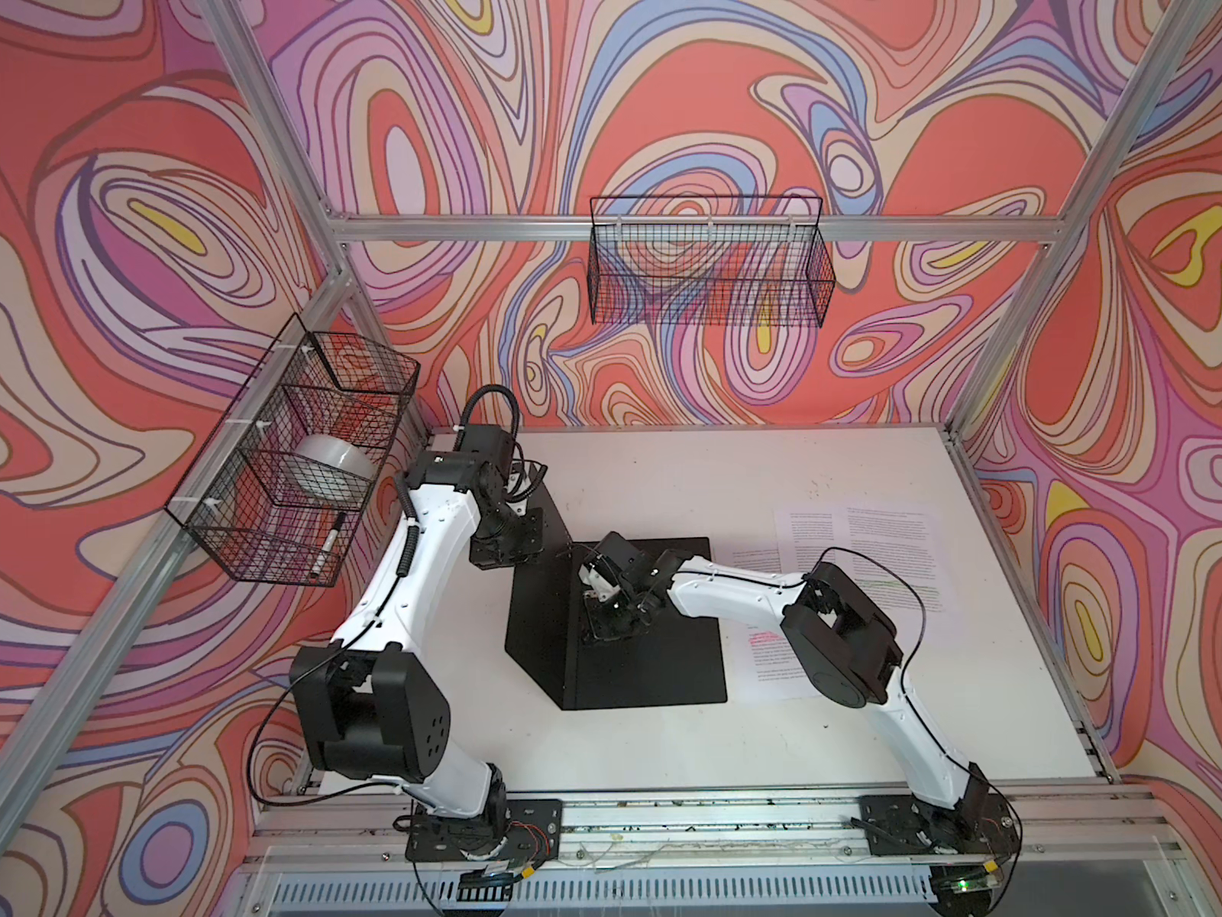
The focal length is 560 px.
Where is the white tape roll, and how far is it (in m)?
(337, 452), 0.752 m
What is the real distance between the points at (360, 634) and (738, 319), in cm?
87.3
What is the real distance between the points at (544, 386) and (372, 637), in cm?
82.0
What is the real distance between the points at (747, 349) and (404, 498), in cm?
78.6
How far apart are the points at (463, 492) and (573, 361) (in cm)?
64.7
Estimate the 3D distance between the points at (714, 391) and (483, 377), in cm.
48.9
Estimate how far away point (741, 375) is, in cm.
119.0
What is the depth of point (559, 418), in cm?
126.1
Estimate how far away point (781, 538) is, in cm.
105.4
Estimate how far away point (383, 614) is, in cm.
45.7
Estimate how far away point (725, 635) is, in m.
0.926
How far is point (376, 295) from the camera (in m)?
1.019
